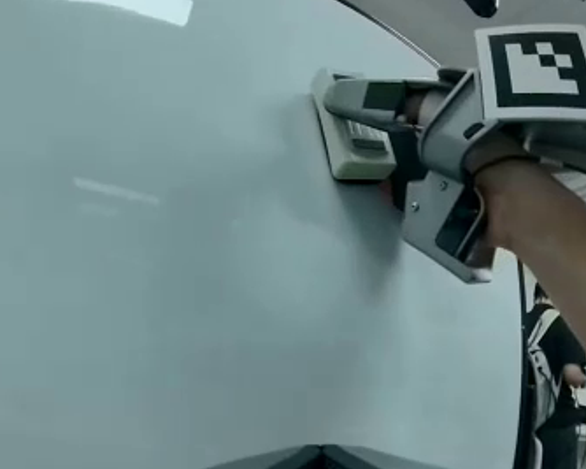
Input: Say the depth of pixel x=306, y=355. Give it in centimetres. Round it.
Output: 15
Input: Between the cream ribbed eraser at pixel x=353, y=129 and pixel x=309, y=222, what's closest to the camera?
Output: pixel x=309, y=222
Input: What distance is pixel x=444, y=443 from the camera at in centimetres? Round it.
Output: 16
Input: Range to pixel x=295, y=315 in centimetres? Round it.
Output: 15
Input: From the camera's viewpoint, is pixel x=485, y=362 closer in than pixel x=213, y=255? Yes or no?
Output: No
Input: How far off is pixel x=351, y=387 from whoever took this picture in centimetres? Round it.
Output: 15
